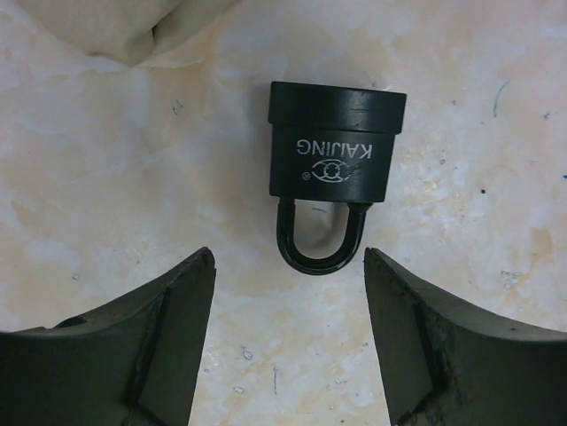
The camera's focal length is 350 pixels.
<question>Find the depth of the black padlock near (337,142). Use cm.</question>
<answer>Around 14.0 cm.</answer>
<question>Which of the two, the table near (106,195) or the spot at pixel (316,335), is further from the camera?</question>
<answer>The spot at pixel (316,335).</answer>
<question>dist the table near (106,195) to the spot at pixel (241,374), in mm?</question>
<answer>Around 122 mm.</answer>
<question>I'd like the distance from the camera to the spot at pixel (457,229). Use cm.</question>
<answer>Around 18.3 cm.</answer>
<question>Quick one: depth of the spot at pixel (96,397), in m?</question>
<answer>Around 0.063 m.</answer>
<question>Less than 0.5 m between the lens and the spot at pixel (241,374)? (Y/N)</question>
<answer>Y.</answer>
